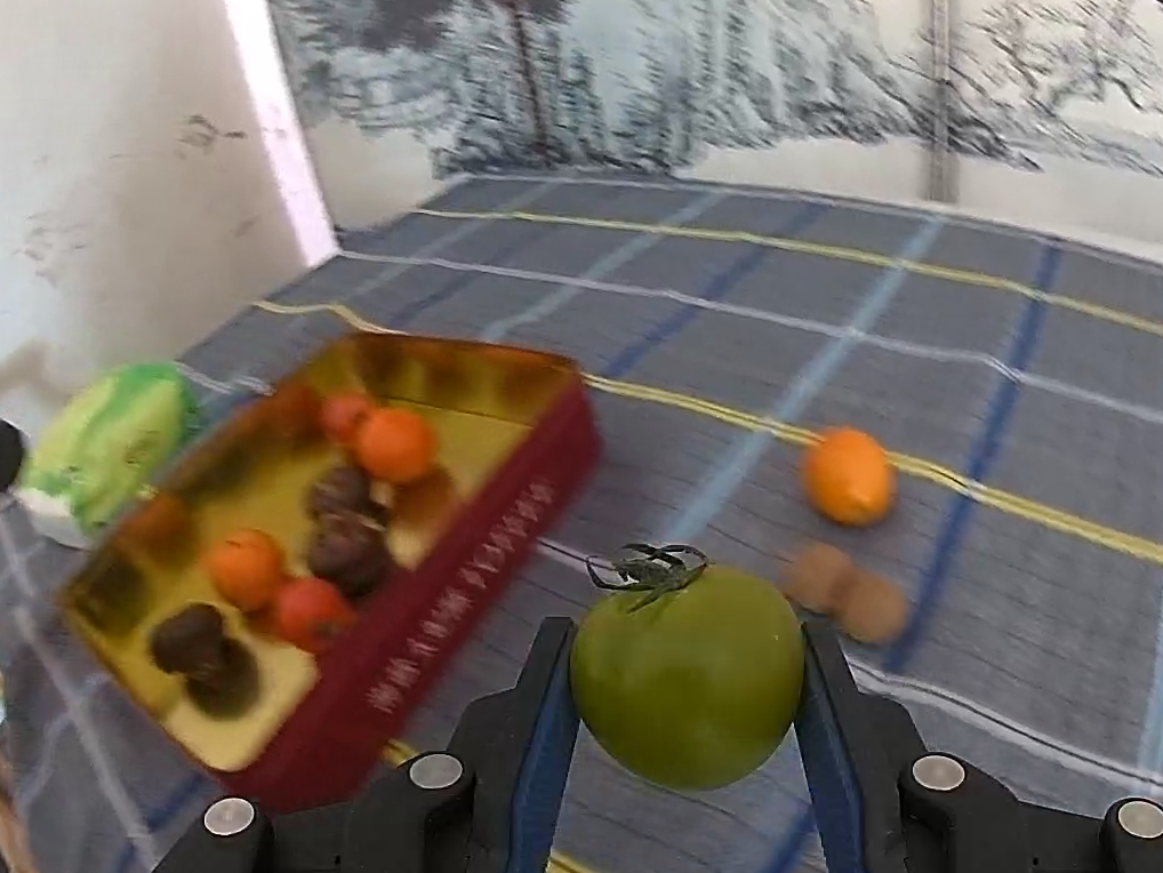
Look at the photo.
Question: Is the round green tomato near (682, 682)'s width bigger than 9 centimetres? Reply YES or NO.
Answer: NO.

